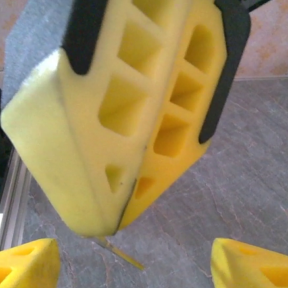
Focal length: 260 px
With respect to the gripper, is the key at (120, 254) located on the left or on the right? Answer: I'd say left.
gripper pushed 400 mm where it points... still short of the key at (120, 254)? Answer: no
